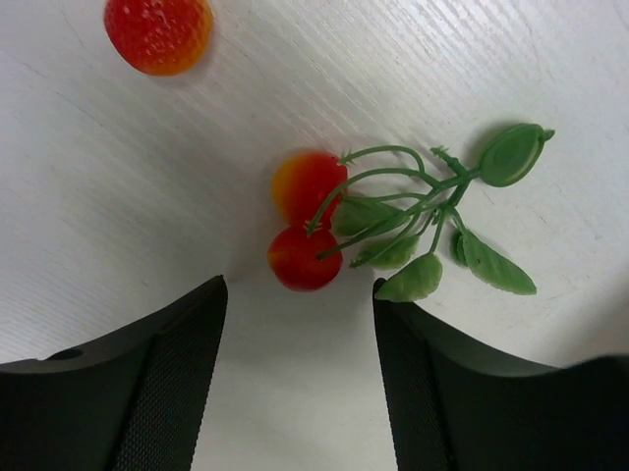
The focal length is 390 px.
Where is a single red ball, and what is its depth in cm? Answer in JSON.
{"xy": [157, 33], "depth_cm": 9.4}
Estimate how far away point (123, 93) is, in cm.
11.6
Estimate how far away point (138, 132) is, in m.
0.12
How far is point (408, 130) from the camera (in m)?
0.12
